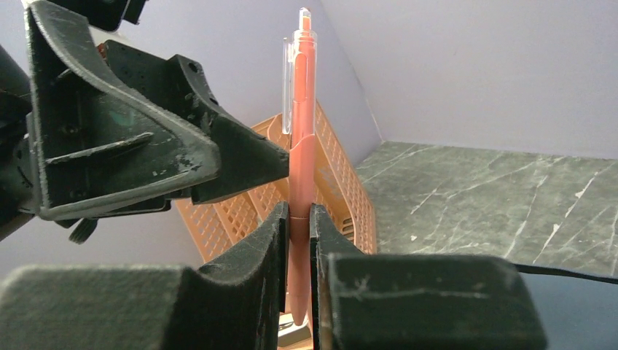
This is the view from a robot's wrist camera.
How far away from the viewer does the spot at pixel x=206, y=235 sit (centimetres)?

64.8 centimetres, roughly.

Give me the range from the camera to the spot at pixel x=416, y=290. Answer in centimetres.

Its depth is about 3.2 centimetres.

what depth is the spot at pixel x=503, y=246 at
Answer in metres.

Maybe 0.456 metres.

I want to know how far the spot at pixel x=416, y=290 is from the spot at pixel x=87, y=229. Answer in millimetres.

I'd say 229 millimetres.

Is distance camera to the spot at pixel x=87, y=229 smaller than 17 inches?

Yes

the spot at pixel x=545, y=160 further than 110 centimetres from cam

No

